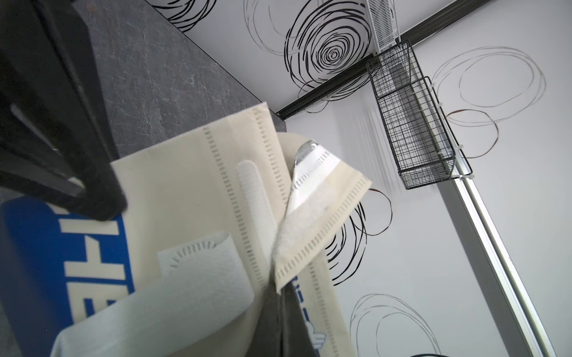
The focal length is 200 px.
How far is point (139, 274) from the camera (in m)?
0.090
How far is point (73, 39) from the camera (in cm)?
7.8
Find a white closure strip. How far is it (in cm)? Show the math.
Position in the image: (318, 164)
Edge pixels: (293, 169), (315, 189)
Size in pixels = √((315 − 293)² + (189 − 169)²) = 30 px
Real size ≈ 1.4 cm
Distance from the camera = focal length × real size ÷ size in pixels = 200 × 1.4 ÷ 30 = 9.3 cm
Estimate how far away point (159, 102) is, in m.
0.342
